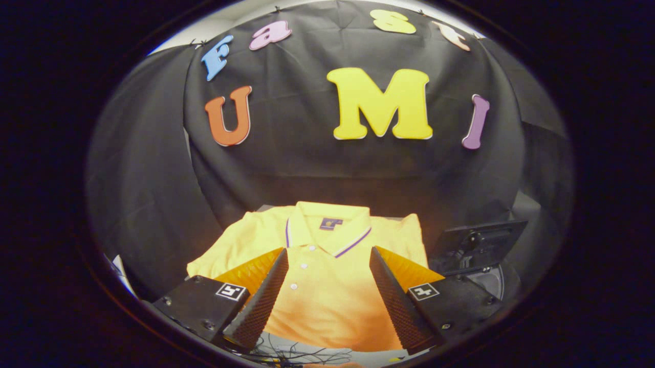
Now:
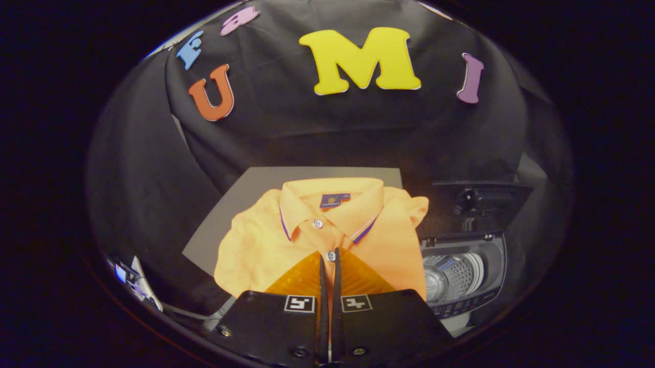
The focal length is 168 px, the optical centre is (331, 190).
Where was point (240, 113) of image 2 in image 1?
[253, 144]
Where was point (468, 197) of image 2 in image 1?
[473, 239]
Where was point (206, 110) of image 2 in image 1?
[219, 133]
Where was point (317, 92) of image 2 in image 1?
[336, 136]
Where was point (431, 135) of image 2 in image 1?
[435, 183]
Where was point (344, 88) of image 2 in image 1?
[362, 134]
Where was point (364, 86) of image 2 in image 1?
[381, 134]
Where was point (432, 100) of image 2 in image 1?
[439, 148]
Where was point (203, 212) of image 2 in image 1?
[196, 237]
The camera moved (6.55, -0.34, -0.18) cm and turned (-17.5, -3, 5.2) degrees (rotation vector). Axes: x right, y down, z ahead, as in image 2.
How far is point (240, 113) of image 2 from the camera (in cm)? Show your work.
In image 1: (253, 144)
Lens distortion: too large to triangulate
Depth ≈ 58.4 cm
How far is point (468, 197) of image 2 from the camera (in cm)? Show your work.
In image 1: (473, 239)
Lens distortion: too large to triangulate
Depth ≈ 29.0 cm
